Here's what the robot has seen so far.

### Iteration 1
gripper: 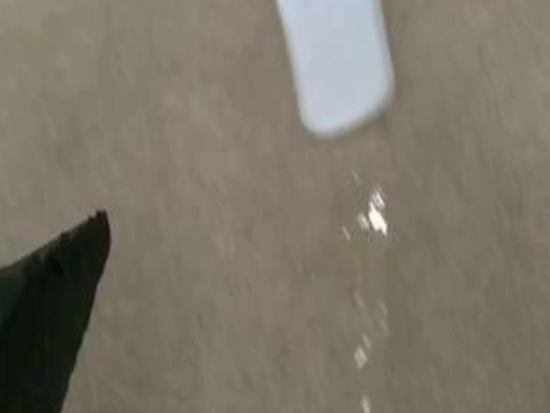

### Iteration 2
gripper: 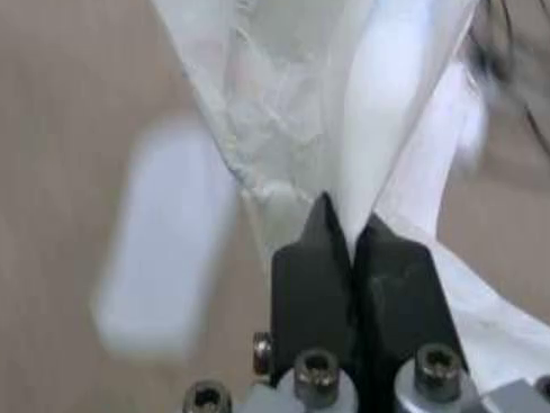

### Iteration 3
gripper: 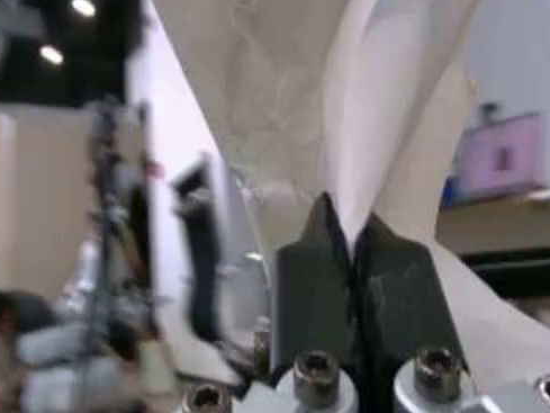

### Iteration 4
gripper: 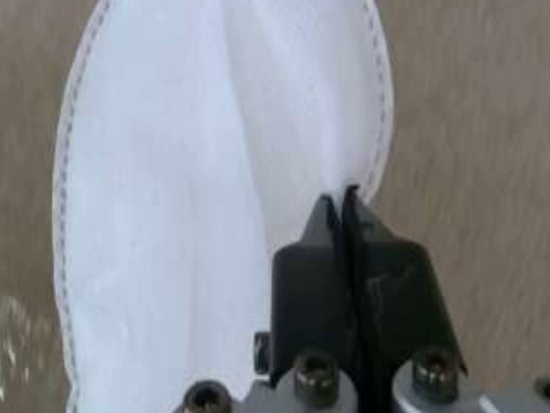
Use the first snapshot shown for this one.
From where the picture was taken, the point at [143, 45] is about twenty-four inches away.
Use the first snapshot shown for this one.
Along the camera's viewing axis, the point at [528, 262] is fifteen inches out.
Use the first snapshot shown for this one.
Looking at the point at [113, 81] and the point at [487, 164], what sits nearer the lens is the point at [487, 164].
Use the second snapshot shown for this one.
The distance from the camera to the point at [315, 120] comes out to six inches.
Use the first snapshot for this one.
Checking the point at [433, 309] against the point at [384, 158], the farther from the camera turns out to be the point at [384, 158].
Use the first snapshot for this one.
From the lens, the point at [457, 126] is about seventeen inches away.
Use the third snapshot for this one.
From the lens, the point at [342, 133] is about five inches away.
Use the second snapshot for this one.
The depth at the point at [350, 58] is five inches.
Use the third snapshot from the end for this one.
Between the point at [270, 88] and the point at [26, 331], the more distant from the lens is the point at [26, 331].
